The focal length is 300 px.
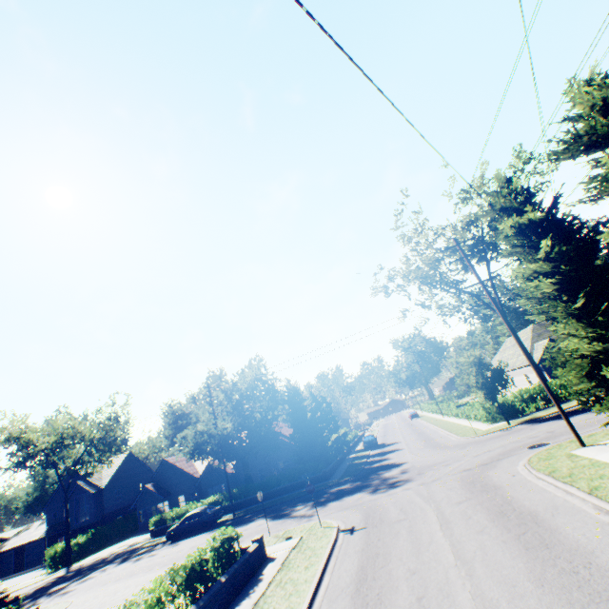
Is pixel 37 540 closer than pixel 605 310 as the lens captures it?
No

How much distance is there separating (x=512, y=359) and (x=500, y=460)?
3178 centimetres

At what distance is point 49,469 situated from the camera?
2864 inches

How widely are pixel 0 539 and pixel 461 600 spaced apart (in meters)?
85.5

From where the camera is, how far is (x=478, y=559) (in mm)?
8273

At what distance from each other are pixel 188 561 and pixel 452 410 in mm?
38474

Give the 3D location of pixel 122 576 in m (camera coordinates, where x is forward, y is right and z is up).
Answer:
(20.23, -12.11, -18.05)

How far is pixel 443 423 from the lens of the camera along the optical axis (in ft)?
127

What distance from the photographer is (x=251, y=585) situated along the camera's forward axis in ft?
37.6

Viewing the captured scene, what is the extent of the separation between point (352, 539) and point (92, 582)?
21356 millimetres

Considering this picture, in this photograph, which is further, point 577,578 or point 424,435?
point 424,435

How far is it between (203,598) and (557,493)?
40.4 feet

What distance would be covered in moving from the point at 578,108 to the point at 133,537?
2110 inches

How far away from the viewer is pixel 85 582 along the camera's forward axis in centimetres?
2227

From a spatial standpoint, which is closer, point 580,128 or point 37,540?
point 580,128

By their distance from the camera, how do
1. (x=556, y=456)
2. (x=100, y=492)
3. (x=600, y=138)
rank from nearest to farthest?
(x=600, y=138) → (x=556, y=456) → (x=100, y=492)

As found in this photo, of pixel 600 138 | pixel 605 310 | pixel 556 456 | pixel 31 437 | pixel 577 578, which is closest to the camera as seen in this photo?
pixel 577 578

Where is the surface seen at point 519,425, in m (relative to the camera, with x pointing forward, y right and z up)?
(22.89, 16.13, -9.12)

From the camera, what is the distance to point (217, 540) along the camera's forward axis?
12367 millimetres

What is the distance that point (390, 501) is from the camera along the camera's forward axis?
1570 centimetres

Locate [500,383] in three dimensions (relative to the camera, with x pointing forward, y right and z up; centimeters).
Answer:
(2444, 1569, -638)

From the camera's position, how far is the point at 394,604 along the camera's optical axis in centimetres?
764

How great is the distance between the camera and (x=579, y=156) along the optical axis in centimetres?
1010
